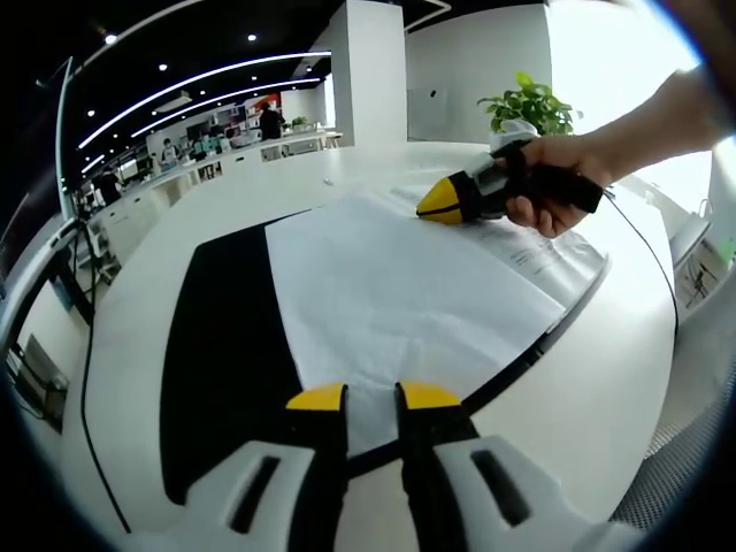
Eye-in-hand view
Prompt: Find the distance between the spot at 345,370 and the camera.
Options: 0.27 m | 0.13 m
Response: 0.13 m

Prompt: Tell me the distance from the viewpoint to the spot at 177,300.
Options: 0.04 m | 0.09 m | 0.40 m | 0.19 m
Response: 0.19 m

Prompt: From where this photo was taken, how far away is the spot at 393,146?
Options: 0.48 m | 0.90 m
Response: 0.90 m

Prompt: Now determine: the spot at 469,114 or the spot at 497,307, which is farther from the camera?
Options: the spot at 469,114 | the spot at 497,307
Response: the spot at 469,114

